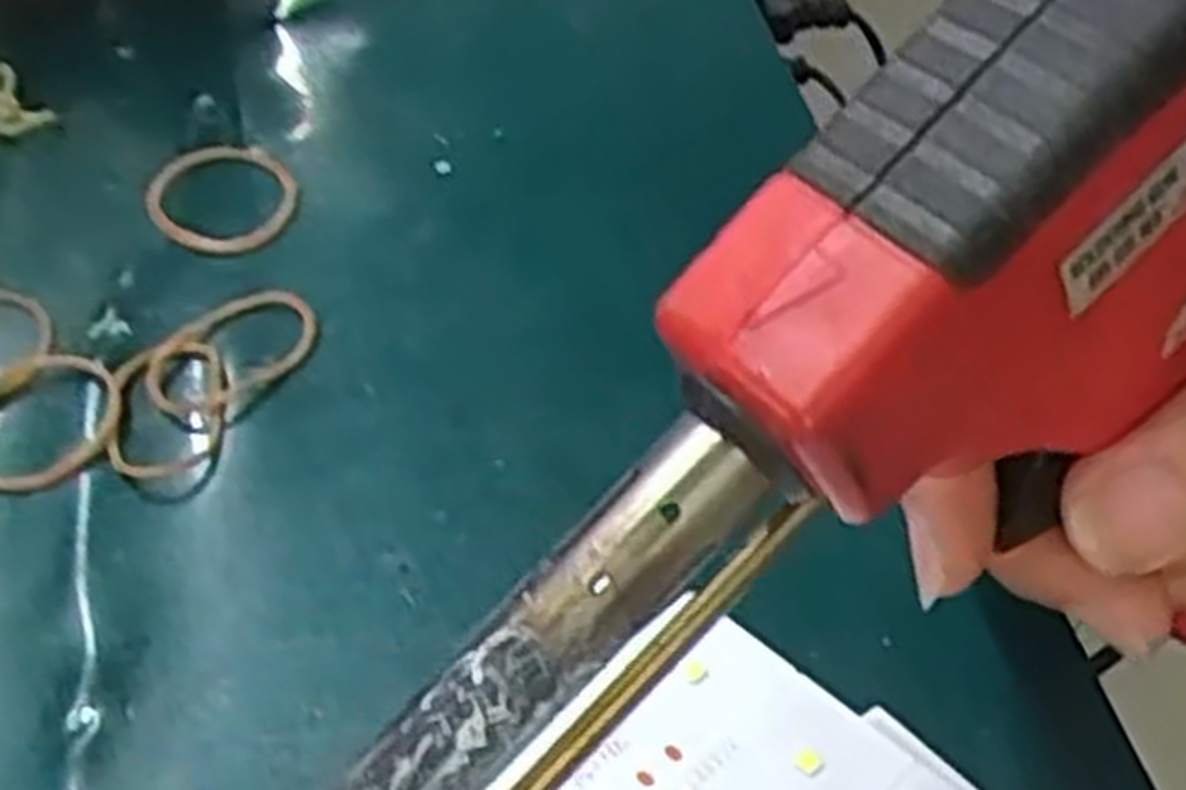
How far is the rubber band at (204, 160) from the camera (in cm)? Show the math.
Opposite edges: (143, 200), (300, 200)
Real size: about 3.4 cm
Apparent size = 300 - 143 = 157 px
Focal length: about 1420 px
Depth = focal length * real size / apparent size = 1420 * 3.4 / 157 = 30.8 cm
